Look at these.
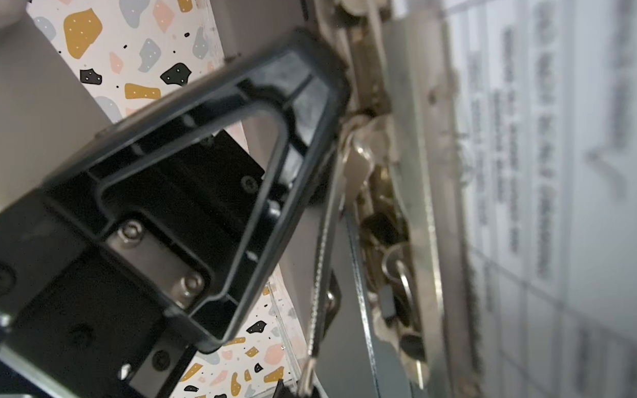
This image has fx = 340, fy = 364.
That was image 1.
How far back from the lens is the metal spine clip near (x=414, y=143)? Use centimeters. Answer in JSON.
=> {"answer_cm": 5.3}
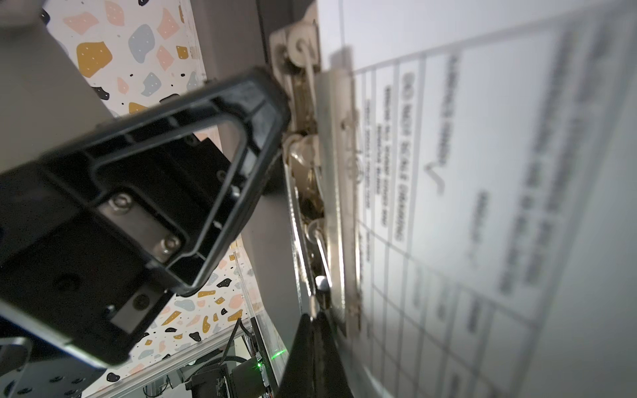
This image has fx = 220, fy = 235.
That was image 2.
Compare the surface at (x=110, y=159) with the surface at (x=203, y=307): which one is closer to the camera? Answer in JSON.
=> {"answer": "surface at (x=110, y=159)"}
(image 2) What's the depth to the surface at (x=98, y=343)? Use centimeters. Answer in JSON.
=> {"answer_cm": 7.5}
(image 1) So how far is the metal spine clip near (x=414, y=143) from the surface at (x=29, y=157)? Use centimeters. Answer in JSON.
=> {"answer_cm": 11.0}
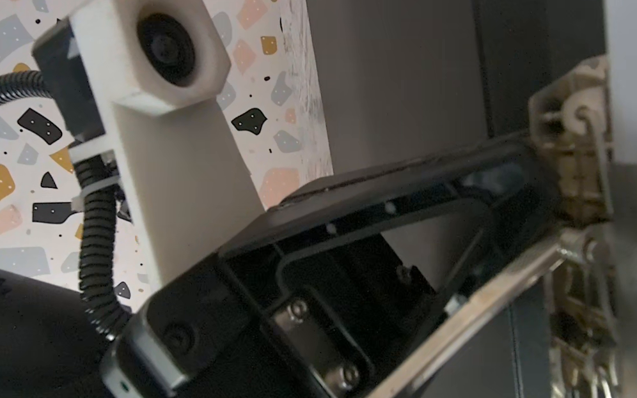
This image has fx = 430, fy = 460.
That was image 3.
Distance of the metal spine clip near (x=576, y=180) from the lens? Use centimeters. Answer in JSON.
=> {"answer_cm": 8.1}
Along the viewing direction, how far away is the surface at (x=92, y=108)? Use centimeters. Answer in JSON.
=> {"answer_cm": 13.1}
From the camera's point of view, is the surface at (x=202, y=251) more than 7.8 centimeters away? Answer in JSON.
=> {"answer": true}
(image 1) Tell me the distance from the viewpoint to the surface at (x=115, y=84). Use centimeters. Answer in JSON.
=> {"answer_cm": 48.4}
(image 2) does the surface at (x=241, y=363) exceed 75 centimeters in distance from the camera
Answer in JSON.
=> {"answer": false}
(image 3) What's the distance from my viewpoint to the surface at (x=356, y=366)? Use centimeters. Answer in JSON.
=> {"answer_cm": 11.3}
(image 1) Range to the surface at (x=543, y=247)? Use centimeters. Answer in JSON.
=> {"answer_cm": 4.0}
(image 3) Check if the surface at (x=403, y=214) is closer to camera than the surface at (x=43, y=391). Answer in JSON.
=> {"answer": true}
